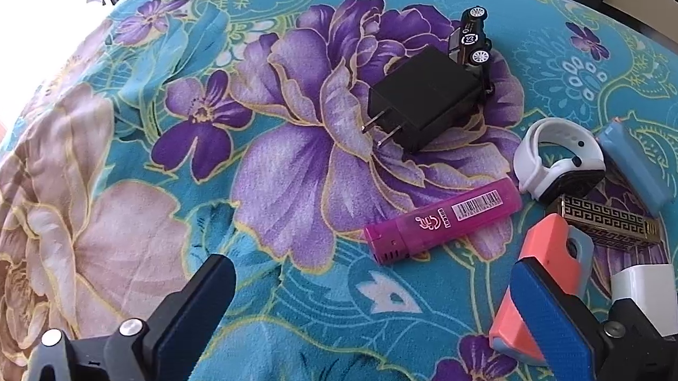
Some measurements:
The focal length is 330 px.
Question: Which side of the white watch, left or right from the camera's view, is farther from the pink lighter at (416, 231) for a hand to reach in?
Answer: Right.

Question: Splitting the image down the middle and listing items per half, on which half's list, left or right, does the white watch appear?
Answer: Right.

